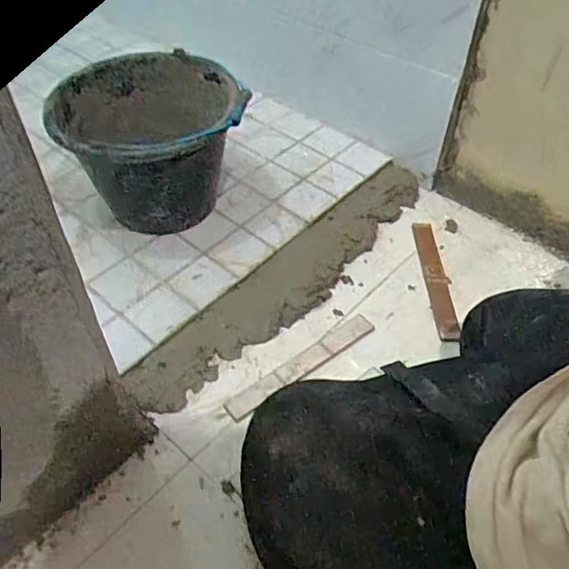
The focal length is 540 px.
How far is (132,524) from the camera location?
0.59 metres

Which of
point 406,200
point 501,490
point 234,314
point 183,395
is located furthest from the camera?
point 406,200

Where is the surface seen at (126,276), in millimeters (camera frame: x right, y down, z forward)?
(-240, -12, 813)

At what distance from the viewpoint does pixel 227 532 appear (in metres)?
0.59

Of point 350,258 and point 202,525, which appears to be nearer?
point 202,525

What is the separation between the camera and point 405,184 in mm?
984

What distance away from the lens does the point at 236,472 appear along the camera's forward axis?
0.64 m

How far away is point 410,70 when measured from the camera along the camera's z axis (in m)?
0.95

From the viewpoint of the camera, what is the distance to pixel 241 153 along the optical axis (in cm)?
100.3

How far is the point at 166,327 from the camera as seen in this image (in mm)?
758

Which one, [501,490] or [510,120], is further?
[510,120]

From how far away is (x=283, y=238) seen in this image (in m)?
0.88

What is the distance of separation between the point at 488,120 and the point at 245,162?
0.42 metres

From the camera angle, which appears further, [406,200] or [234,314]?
[406,200]

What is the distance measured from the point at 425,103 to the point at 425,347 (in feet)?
1.83

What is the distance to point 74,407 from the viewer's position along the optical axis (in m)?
0.53

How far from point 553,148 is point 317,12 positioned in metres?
0.42

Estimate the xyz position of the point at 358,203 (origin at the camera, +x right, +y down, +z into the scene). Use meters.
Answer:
(0.131, -0.144, 0.953)

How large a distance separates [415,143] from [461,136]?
313 mm

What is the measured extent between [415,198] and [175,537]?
0.69m

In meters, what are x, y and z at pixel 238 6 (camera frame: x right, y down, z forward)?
(-0.058, -0.356, 0.687)

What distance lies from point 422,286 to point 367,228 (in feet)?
0.46

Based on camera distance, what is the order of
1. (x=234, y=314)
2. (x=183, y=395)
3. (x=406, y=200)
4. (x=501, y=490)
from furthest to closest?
1. (x=406, y=200)
2. (x=234, y=314)
3. (x=183, y=395)
4. (x=501, y=490)
